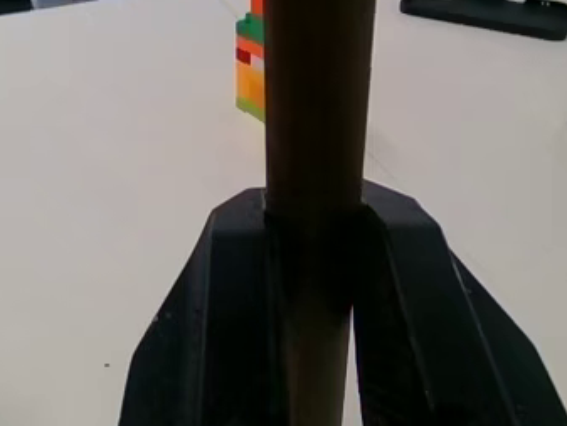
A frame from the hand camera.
The straight-line distance between the surface at <157, 386> and the rod located at <317, 79> is 0.04 m.
The straight-line distance between the surface at <270, 133> and the surface at <318, 369> is 0.03 m.
The straight-line distance between the surface at <352, 2> and the surface at <243, 73> is 0.40 m.
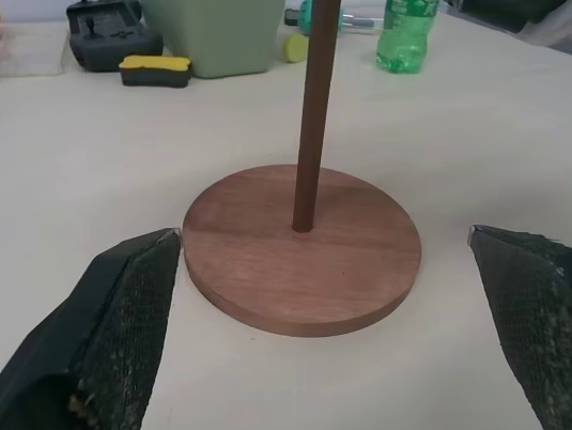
The straight-line distance between the black controller located at <110, 30> and the yellow sponge located at <156, 70> is 0.10 m.
The straight-line distance between the surface at <154, 89> and the surface at <157, 325> is 0.40 m.
The straight-line distance between the surface at <17, 24> and the surface at <264, 339> is 0.61 m.
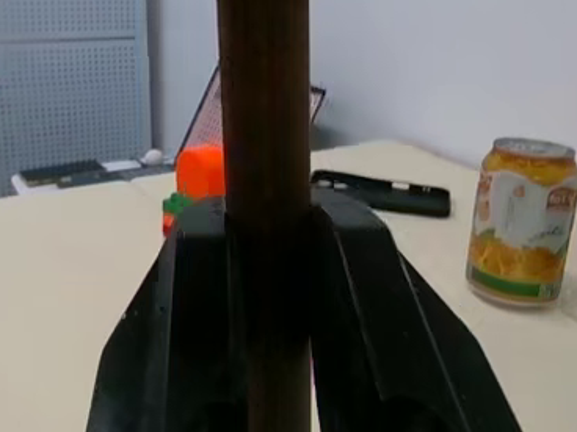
The straight-line distance between the surface at <546, 246> and the rod located at <262, 96> is 0.42 m.
The straight-line distance between the surface at <272, 111> and the surface at <372, 345> is 0.03 m.
The straight-line distance between the surface at <420, 158> and the surface at <290, 187> is 0.76 m.
